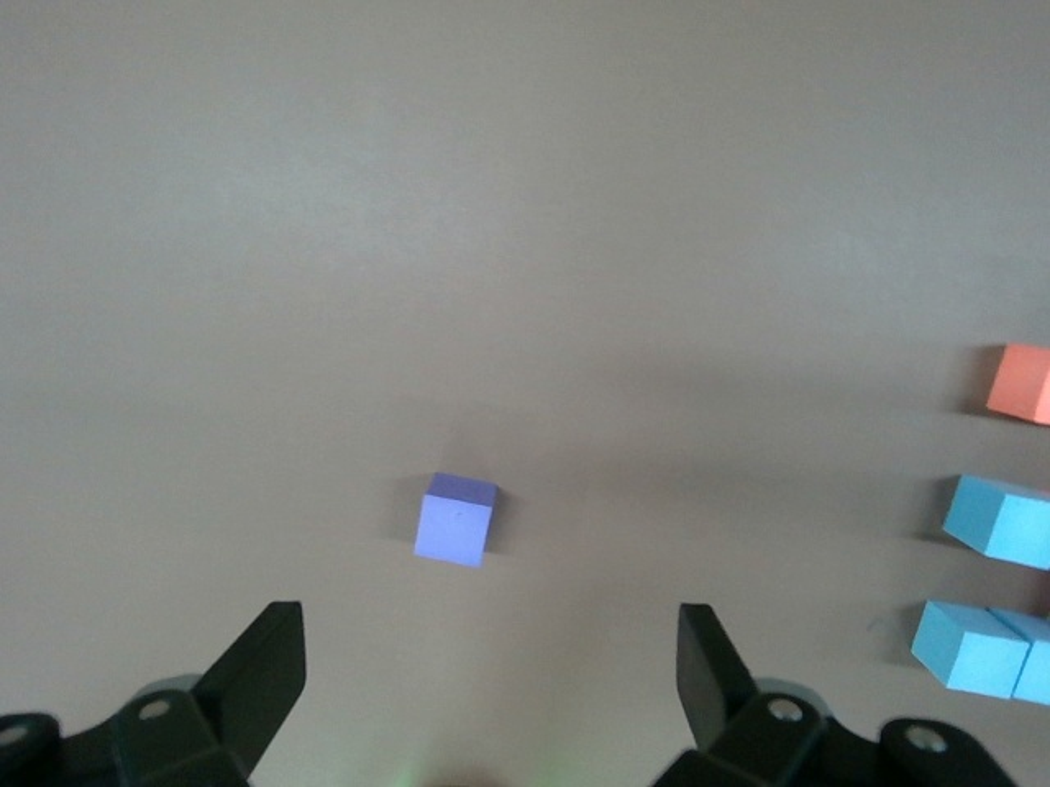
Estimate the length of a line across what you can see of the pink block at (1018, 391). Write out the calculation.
Physical size ~ 6.6 cm
Opposite edges: (1018, 345), (1018, 417)
Size in the image = 417 - 345 = 72 px
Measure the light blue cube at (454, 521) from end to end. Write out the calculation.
Physical size ~ 7.8 cm
Opposite edges: (447, 561), (463, 478)
Size in the image = sqrt((463 - 447)**2 + (561 - 478)**2) = 85 px
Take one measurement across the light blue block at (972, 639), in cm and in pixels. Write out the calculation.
Physical size ~ 8.5 cm
Opposite edges: (955, 690), (983, 609)
Size in the image = sqrt((983 - 955)**2 + (690 - 609)**2) = 86 px
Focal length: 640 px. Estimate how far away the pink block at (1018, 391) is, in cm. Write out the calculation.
Depth = focal length * physical size / size in the image = 640 * 6.6 / 72 = 58.7 cm
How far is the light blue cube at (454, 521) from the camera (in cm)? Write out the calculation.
Depth = focal length * physical size / size in the image = 640 * 7.8 / 85 = 58.7 cm
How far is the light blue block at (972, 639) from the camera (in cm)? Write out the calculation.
Depth = focal length * physical size / size in the image = 640 * 8.5 / 86 = 63.3 cm
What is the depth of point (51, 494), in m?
0.623
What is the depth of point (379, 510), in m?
0.623
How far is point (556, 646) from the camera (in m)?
0.649
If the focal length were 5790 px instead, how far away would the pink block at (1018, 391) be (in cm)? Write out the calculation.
Depth = focal length * physical size / size in the image = 5790 * 6.6 / 72 = 530.8 cm
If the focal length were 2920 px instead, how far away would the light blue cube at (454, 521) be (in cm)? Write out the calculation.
Depth = focal length * physical size / size in the image = 2920 * 7.8 / 85 = 268.0 cm
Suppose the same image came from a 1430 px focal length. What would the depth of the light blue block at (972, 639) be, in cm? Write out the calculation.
Depth = focal length * physical size / size in the image = 1430 * 8.5 / 86 = 141.3 cm
